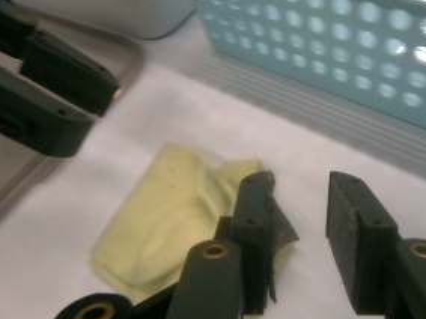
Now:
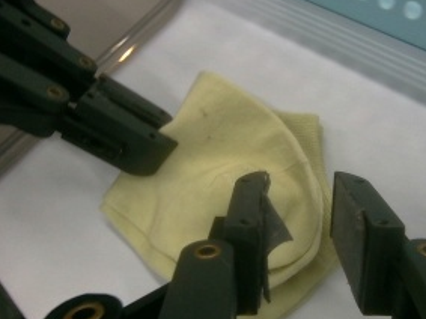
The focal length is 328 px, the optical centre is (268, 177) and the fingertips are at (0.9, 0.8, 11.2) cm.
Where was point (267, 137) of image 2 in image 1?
[220, 180]
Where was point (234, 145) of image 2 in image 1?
[194, 188]
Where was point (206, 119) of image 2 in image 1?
[173, 174]
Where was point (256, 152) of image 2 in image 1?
[216, 193]
